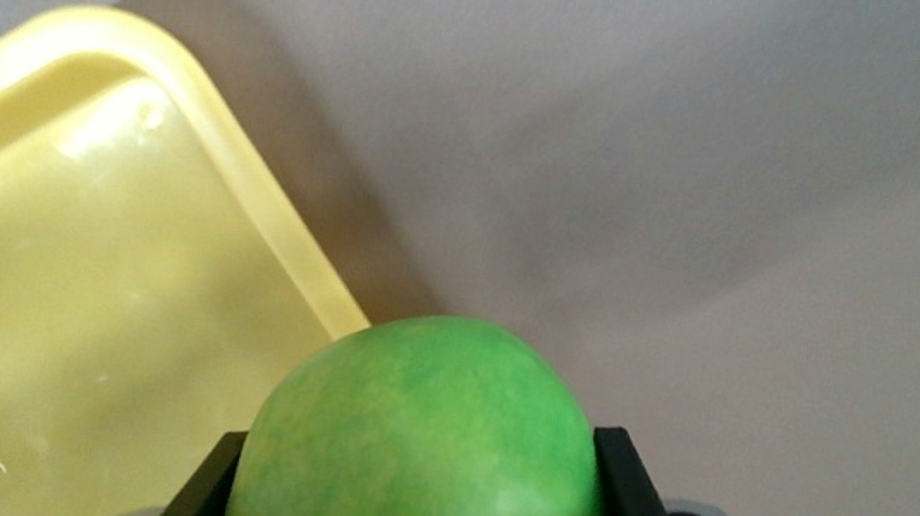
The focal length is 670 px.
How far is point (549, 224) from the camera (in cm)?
25.1
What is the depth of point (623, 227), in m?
0.252
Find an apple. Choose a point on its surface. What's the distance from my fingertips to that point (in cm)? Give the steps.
Where the fingertips would meet: at (425, 449), depth ~ 16.4 cm
Apple: at (418, 463), depth ~ 11.5 cm
Forward = object depth - fingertip depth = 11.5 - 16.4 = -4.9 cm
Right of the fingertips ~ 0.2 cm
Down from the fingertips ~ -1.5 cm
Straight-line distance = sqrt(forward**2 + right**2 + down**2) = sqrt((-4.9)**2 + 0.2**2 + (-1.5)**2) = 5.1 cm
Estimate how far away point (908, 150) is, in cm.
24.1
